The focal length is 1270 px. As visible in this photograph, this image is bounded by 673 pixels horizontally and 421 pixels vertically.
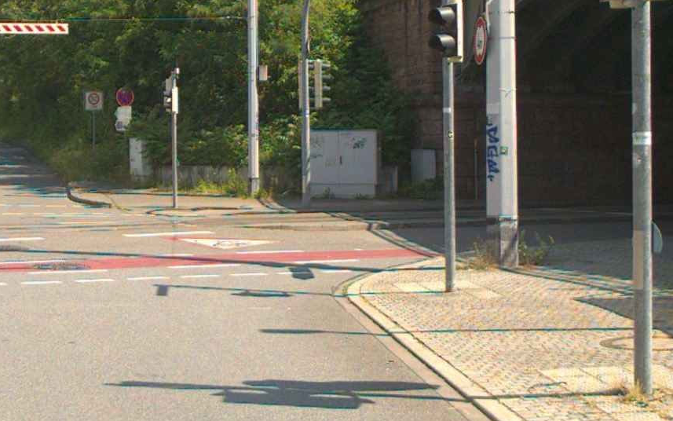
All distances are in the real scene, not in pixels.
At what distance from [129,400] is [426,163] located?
27.0 m

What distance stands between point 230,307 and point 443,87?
22946 mm

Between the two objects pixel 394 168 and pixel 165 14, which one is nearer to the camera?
pixel 394 168

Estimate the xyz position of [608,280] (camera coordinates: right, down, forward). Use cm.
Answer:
(302, 73, 1468)

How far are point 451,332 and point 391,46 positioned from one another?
2775 centimetres

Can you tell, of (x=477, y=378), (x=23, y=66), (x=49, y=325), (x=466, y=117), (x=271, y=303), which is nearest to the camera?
(x=477, y=378)

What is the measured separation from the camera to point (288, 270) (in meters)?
16.7

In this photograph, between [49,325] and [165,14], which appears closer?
[49,325]

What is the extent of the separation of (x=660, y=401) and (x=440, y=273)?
8.43m

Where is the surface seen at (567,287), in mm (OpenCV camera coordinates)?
(2474, 781, 14117)

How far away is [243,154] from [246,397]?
28.0m

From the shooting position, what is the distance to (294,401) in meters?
8.04

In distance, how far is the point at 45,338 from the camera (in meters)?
10.3

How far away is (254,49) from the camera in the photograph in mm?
34139

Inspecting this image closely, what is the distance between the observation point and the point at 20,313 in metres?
11.7

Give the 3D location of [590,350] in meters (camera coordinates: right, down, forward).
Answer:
(1.88, 0.99, 9.81)

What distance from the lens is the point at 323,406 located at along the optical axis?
789 cm

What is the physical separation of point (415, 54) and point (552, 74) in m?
3.84

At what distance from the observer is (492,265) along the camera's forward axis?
1687 centimetres

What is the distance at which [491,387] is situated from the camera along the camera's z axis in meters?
8.65

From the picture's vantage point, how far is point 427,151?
34477 millimetres

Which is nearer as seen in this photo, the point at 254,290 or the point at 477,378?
the point at 477,378

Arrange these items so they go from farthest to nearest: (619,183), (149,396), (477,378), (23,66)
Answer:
(23,66), (619,183), (477,378), (149,396)
